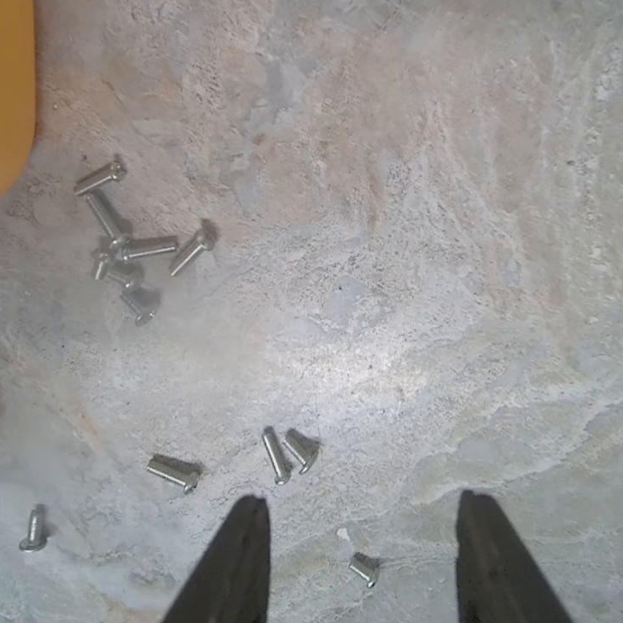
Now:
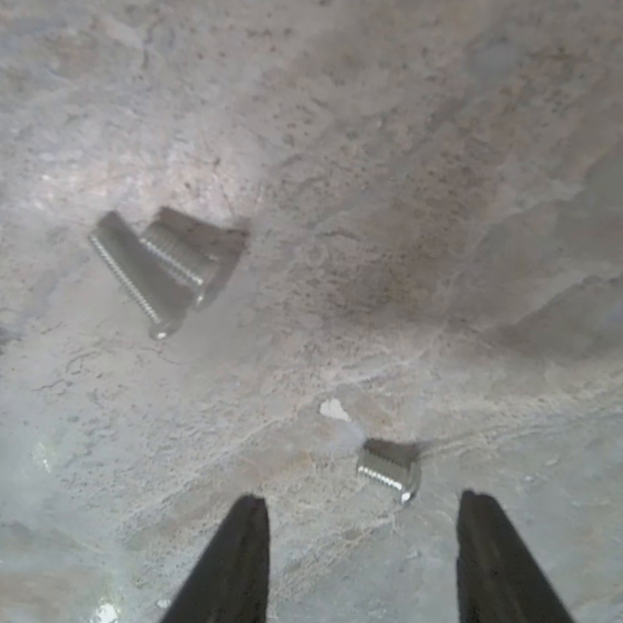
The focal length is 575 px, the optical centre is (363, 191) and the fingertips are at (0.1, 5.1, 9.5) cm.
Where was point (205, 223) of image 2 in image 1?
[307, 437]
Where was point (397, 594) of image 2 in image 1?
out of view
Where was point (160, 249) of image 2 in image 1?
[289, 444]
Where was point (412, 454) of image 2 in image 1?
[376, 564]
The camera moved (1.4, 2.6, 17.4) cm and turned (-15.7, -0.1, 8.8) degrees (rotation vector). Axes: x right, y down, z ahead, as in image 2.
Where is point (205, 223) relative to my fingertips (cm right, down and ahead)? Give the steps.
Same point in image 1: (307, 437)
Lens distortion: small
Without the rotation = (307, 437) rotated by (15.7, 0.1, -8.8) degrees = (336, 272)
Parallax in x = 336 − 205 = 131 px
Pixels from centre = 336 − 363 = -27 px
Depth = (focal length × move right − pixels from centre × move ahead) / parallax = (575 × 1.4 − (-27) × 17.4) / 131 = (805 − (-469.8)) / 131 = 1274.8 / 131 = 9.7 cm
Right of the camera = (x − centre x) × depth / focal length = (205 − 363) × 9.7 / 575 = -2.7 cm
Down from the camera = (y − centre y) × depth / focal length = (223 − 191) × 9.7 / 575 = 0.5 cm
Offset = (right, down, depth) − fingertips = (-2.7, 0.5, 9.7) − (0.1, 5.1, 9.5) = (-2.8, -4.6, 0.2) cm
If I closed now, would that point be between the fingertips? no
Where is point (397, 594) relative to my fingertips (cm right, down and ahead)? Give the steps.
Same point in image 1: out of view, so can't triangulate
Depth ≈ 15.2 cm
Right of the camera ≈ 0.9 cm
Down from the camera ≈ 9.9 cm
Offset = (right, down, depth) − fingertips = (0.9, 9.9, 15.2) − (0.1, 5.1, 9.5) = (0.8, 4.8, 5.7) cm
If I closed now, would that point be between the fingertips? no
